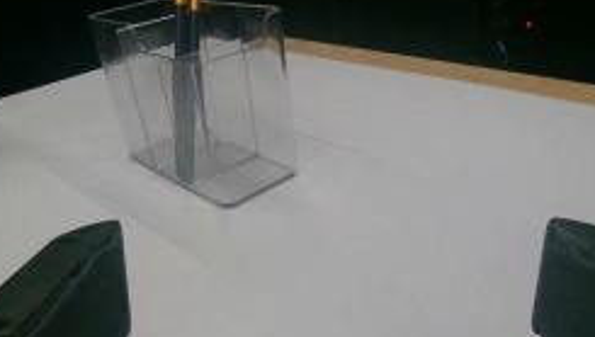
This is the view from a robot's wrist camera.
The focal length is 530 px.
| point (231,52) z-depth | 11.0 in |
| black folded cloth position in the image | no black folded cloth in view |
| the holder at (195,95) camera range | 10.9 in |
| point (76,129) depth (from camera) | 18.0 in |
